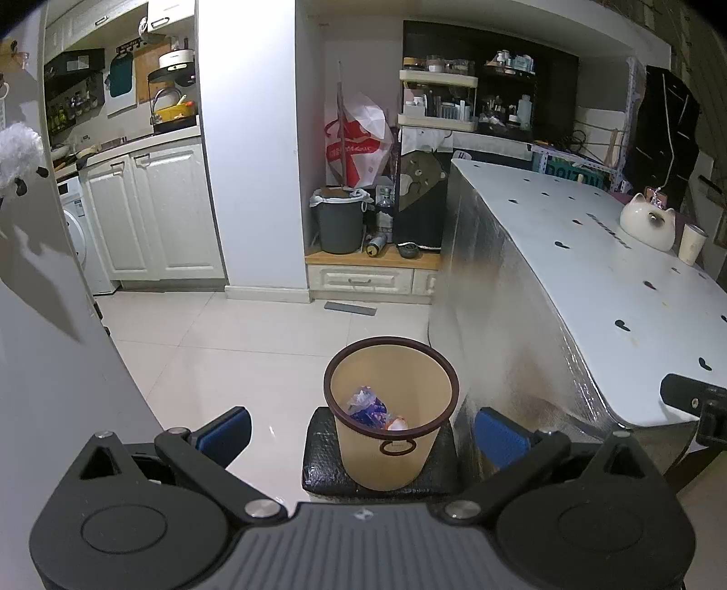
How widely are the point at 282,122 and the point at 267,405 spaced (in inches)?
43.25

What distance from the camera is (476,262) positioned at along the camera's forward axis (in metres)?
0.774

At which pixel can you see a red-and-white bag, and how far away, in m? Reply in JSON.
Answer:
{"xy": [358, 135], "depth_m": 1.359}

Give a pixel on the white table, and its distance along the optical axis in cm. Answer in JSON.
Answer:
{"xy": [590, 282], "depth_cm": 44.3}

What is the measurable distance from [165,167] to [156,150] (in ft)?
0.337

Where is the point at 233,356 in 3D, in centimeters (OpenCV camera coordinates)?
(-55.0, 10.4, 136.2)

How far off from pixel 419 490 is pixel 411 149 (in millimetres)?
1257

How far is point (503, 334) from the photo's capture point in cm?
57.1

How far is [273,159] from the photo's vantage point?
123.4 centimetres

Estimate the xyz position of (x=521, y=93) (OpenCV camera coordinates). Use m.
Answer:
(0.694, -1.052, 1.096)

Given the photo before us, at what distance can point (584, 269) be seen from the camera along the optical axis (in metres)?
0.475

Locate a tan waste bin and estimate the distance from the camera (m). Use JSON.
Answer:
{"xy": [390, 435], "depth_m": 0.515}

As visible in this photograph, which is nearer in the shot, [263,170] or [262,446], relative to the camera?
[262,446]

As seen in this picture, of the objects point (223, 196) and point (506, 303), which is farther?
point (223, 196)

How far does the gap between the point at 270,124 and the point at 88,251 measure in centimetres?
141.0

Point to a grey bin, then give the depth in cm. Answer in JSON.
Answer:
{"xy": [338, 220], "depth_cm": 143.4}

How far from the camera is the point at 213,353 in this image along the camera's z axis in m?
1.380

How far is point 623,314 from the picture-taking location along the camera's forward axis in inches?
14.90

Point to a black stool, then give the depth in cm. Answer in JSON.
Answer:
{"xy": [320, 459], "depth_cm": 76.4}

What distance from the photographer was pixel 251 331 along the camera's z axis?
1.495 meters

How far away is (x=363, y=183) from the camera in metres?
1.496
